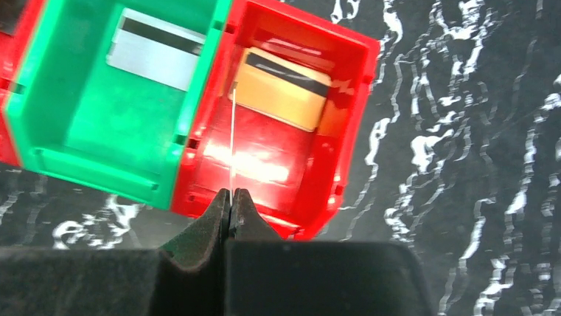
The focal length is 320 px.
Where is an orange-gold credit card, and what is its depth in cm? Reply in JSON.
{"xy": [281, 89], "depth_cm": 30.8}
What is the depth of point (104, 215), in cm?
29.0
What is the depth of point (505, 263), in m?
0.34
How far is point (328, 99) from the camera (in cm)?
30.6
